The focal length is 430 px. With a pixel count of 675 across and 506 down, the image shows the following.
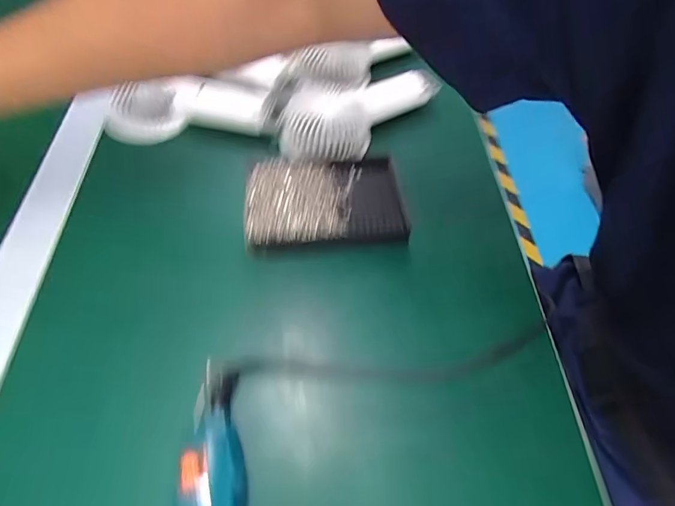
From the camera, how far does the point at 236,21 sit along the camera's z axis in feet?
0.863

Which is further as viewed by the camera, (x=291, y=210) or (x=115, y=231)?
(x=115, y=231)

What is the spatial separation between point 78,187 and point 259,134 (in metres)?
0.168

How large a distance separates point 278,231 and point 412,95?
0.228m

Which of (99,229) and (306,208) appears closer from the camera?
(306,208)

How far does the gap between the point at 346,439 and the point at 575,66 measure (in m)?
0.446

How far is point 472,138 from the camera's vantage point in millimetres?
464

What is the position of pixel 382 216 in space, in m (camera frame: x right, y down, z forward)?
(0.039, -0.031, 0.371)

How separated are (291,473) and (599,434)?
1.072 feet

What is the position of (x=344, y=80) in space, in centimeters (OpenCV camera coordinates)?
(0.8, -18.9, 47.0)

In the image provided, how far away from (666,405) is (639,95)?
8.36 inches

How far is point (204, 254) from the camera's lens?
17.94 inches

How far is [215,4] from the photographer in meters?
0.249

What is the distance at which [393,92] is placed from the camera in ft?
1.494

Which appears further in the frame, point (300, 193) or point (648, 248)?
point (300, 193)

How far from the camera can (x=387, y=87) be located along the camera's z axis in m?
0.457

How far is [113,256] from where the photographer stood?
1.382 feet

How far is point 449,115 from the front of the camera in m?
0.469

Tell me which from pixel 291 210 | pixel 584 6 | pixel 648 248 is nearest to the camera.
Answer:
pixel 584 6

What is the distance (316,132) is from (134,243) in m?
0.211

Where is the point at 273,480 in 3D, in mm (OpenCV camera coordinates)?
(-73, 263, 497)

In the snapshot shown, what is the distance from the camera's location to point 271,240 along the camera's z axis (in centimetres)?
34.9

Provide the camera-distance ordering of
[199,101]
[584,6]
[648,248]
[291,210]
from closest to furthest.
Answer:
[584,6], [648,248], [291,210], [199,101]
